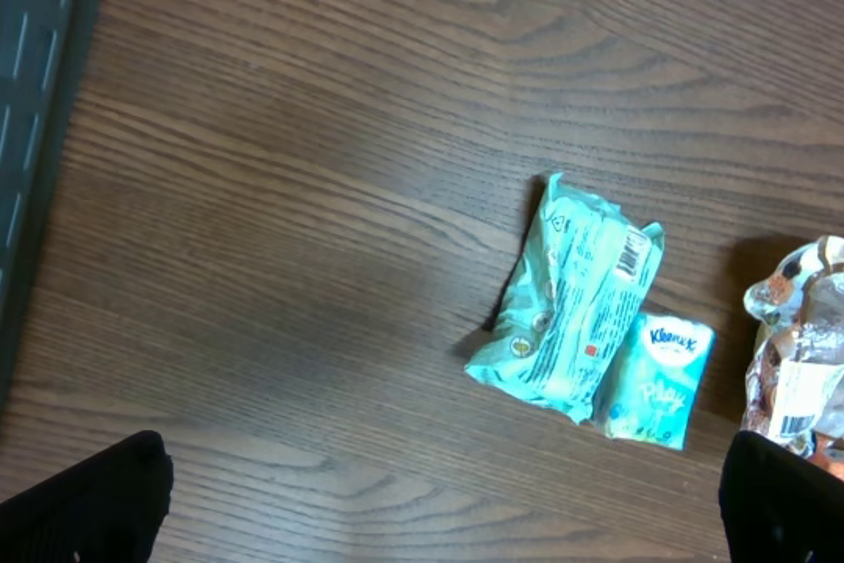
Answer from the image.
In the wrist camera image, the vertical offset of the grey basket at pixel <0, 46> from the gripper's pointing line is 6.9 centimeters up.
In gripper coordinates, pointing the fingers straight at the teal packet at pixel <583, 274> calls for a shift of 8.8 centimeters right and 4.4 centimeters down.
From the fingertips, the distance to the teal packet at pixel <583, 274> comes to 20.3 centimeters.
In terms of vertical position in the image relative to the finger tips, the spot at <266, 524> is further down.
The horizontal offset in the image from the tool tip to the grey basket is 15.6 centimeters left.
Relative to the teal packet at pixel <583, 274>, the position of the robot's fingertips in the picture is lower.
